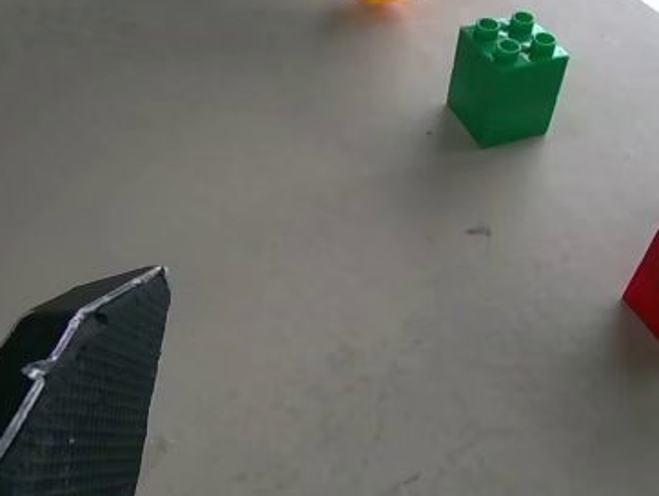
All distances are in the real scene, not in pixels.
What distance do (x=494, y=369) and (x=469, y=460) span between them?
0.098 ft

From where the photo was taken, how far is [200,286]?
0.743 feet

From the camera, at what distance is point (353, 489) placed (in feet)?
0.607

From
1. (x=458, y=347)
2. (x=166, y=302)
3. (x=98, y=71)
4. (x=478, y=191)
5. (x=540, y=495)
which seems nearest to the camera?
(x=166, y=302)

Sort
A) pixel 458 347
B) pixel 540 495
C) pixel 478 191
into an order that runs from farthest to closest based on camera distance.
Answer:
pixel 478 191 → pixel 458 347 → pixel 540 495

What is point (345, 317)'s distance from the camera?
0.723ft

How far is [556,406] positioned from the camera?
20.1 centimetres

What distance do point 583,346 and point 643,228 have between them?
5.9cm

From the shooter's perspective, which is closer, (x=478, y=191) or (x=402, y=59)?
(x=478, y=191)

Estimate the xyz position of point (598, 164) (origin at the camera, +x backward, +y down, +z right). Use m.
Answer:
(-0.268, -0.032, 0.103)

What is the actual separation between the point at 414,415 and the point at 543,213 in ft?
0.308

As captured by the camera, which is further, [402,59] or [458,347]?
[402,59]

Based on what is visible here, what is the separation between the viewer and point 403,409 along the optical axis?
0.656 feet

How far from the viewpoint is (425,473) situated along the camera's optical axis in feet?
0.617

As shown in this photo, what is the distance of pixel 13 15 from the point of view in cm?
32.5

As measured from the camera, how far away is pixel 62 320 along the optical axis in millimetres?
76

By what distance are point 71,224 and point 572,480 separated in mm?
174

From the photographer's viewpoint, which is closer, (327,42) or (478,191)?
(478,191)

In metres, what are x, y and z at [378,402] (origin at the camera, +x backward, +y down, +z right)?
(-0.201, 0.043, 0.014)

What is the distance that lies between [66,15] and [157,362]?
10.93 inches

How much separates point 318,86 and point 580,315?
142mm

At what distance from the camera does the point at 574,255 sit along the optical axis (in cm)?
23.8

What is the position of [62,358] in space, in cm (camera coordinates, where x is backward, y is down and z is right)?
(-7.1, 1.1, -2.6)
